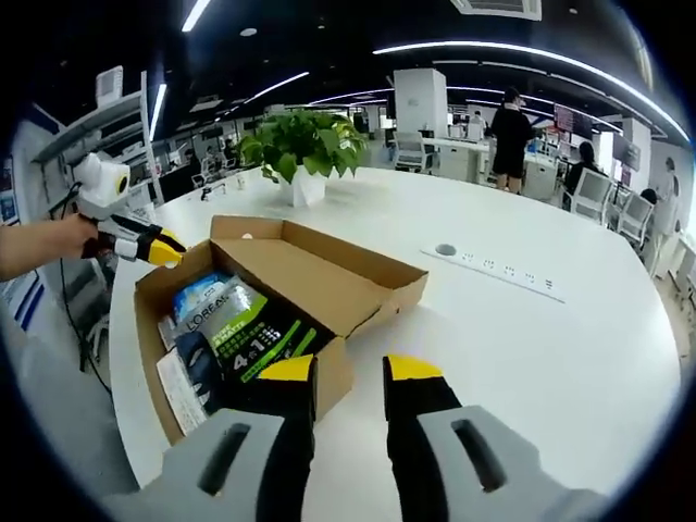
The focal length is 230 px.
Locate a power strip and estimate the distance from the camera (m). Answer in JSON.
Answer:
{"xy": [494, 274], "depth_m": 0.328}

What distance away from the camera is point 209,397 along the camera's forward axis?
0.14m

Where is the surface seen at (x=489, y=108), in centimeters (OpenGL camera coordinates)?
(387.0, 409.2, -440.2)

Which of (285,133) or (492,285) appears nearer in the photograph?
(492,285)

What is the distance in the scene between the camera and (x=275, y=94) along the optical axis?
495.5cm

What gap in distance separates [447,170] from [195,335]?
3162mm

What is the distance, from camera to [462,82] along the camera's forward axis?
4154 millimetres

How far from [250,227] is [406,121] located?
555.0 cm

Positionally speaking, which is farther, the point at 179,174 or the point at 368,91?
the point at 368,91

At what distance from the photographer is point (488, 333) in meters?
0.23

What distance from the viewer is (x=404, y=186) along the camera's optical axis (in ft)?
2.55

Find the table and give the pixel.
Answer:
[545, 360]

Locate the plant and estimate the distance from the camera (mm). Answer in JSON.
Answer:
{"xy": [300, 141], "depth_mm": 535}

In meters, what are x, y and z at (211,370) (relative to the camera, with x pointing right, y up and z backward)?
(-0.121, -0.100, -0.157)

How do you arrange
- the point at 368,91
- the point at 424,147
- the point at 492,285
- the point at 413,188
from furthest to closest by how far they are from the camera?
the point at 368,91
the point at 424,147
the point at 413,188
the point at 492,285

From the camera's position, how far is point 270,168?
584mm

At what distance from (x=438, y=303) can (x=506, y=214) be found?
444 mm

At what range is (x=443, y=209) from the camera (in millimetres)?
578

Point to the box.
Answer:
(150, 315)

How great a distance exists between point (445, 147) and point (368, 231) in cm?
278.7

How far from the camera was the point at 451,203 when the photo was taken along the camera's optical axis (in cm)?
61.2
